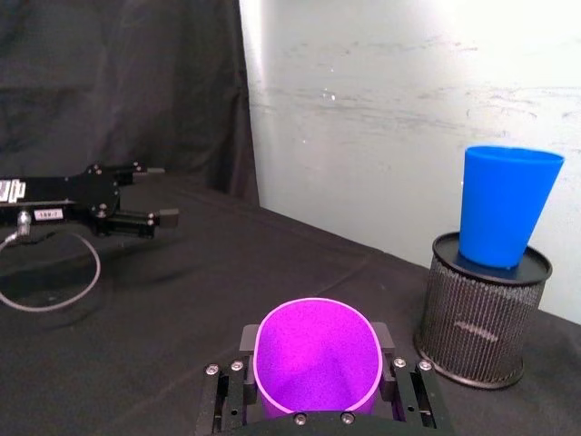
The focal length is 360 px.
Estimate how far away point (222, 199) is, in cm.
69.7
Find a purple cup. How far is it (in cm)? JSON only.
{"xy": [318, 350], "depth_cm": 16.7}
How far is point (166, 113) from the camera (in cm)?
80.4
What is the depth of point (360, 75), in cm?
76.6
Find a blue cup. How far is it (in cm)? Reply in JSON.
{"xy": [509, 181], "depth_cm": 23.4}
